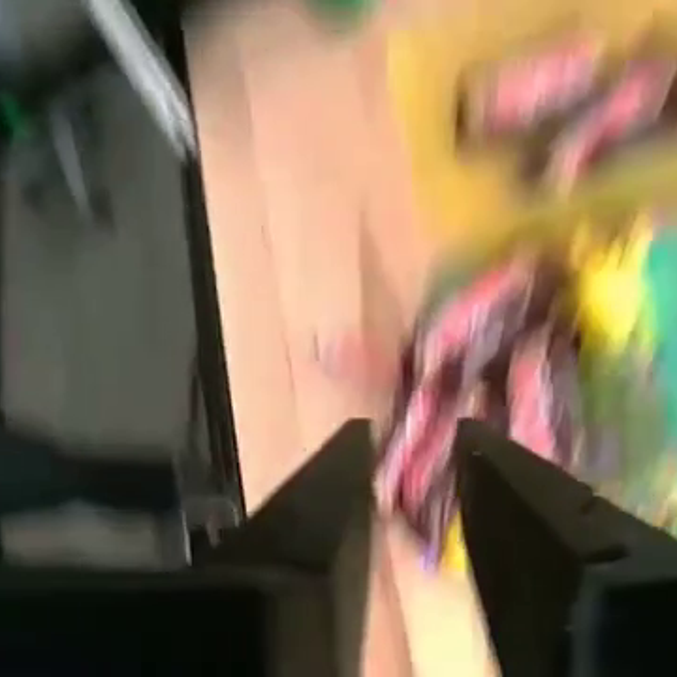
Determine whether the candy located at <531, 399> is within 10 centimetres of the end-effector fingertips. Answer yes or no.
No.

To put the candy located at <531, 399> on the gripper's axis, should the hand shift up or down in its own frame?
Down.

